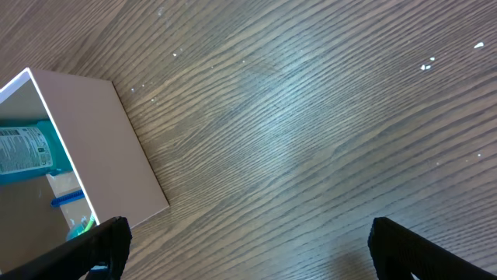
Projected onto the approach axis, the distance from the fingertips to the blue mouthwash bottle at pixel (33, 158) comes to 19.3 cm.
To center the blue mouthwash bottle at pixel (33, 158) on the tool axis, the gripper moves 26.0 cm to the left and 7.6 cm down.
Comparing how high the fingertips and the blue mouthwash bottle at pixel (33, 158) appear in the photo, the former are lower.
